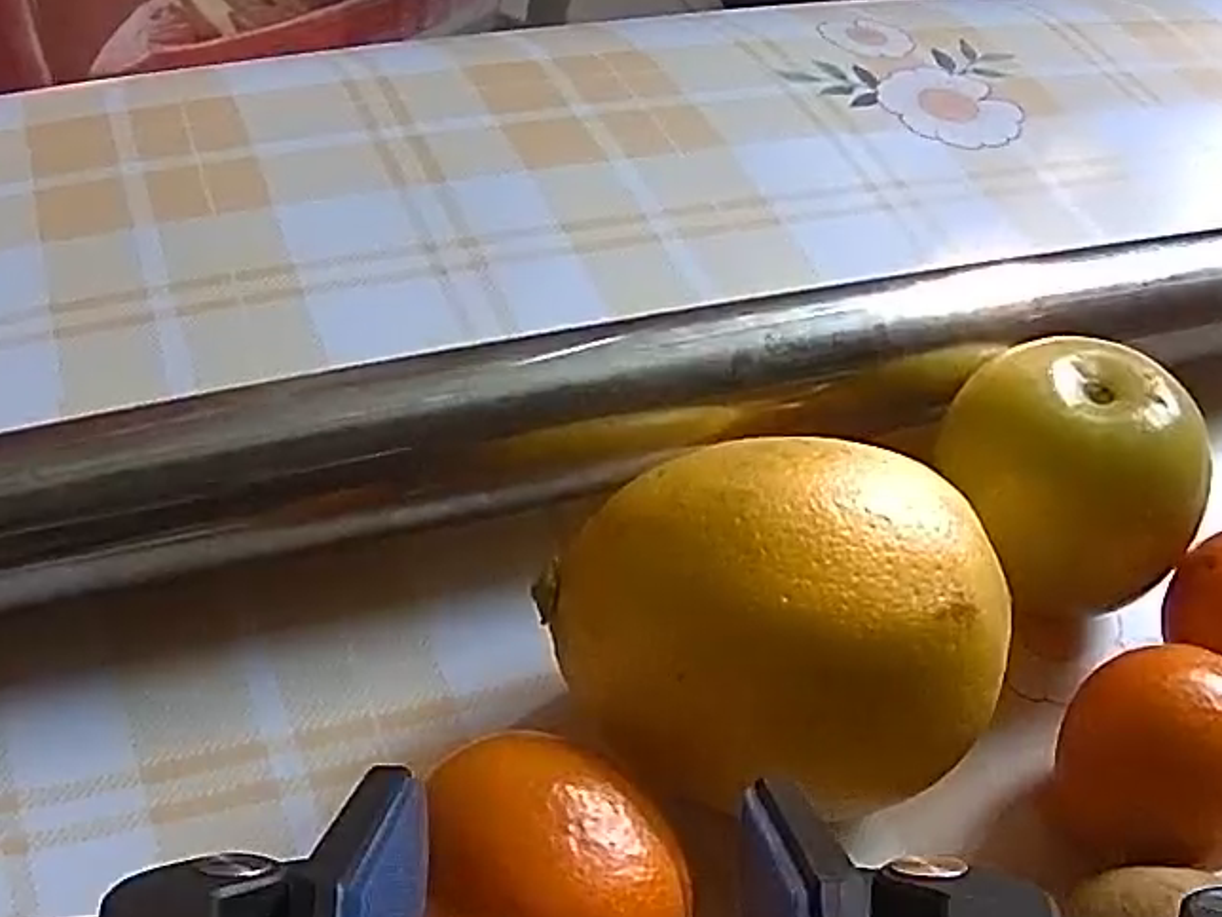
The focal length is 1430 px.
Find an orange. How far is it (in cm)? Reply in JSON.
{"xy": [555, 910], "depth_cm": 16.2}
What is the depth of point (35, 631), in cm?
21.0
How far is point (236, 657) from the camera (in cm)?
21.2
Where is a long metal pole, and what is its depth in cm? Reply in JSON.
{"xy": [69, 507], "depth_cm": 19.8}
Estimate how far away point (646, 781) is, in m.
0.194
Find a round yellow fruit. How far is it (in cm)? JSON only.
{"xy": [796, 610], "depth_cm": 17.4}
